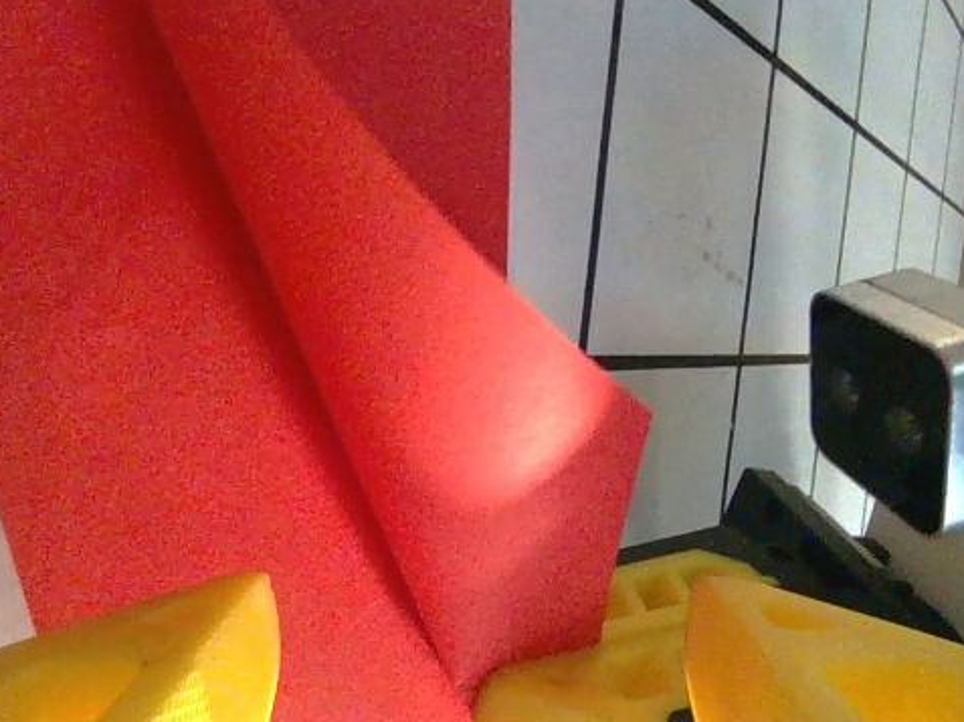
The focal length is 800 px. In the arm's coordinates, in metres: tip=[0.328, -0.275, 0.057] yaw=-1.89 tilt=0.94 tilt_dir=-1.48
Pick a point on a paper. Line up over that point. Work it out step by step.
Paper: pixel (235, 352)
Where the gripper would land: (254, 525)
Error right in the image ≈ -0.002 m
Error up in the image ≈ 0.027 m
Image right, in the arm's axes = (cos(yaw), sin(yaw)) = (cos(-1.89), sin(-1.89)) = (-0.314, -0.949)
Image up, in the arm's axes = (-sin(yaw), cos(yaw)) = (0.949, -0.314)
Move = error right × image right + error up × image up = -0.002 × (-0.314, -0.949) + 0.027 × (0.949, -0.314) = (0.026, -0.007) m
New position = tip + move = (0.328, -0.275) + (0.026, -0.007) = (0.354, -0.282) m
Length of the move = √(0.026² + (-0.007)²) = 0.027 m
Lined up before the move (within 0.02 m)? 0.027 ≥ 0.02, so no
